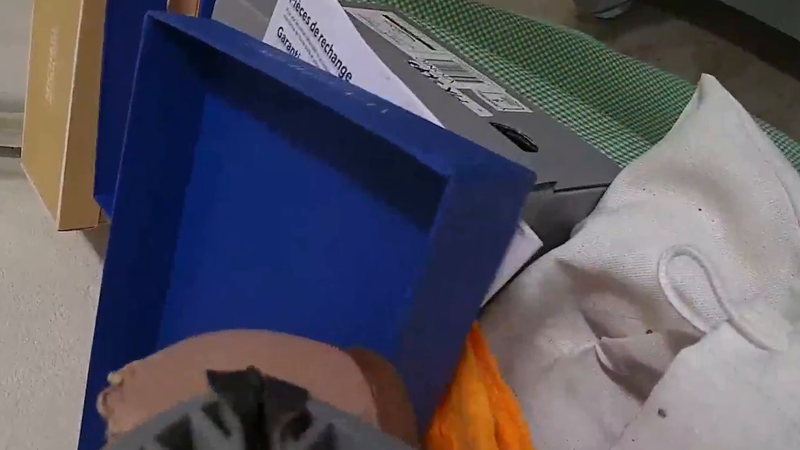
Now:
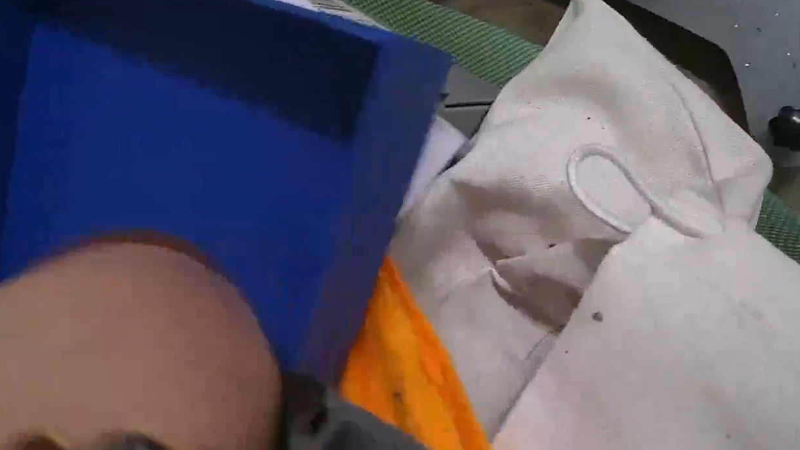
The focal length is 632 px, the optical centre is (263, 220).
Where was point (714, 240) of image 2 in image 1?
[779, 355]
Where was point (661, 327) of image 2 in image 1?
[716, 430]
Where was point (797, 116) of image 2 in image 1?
out of view
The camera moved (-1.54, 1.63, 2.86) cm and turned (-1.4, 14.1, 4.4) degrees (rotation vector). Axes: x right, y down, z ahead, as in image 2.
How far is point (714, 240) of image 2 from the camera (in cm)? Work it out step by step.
Same point in image 1: (779, 355)
Lens distortion: too large to triangulate
Depth ≈ 14.1 cm
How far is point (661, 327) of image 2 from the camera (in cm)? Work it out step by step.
Same point in image 1: (716, 430)
Lens distortion: too large to triangulate
Depth ≈ 14.2 cm
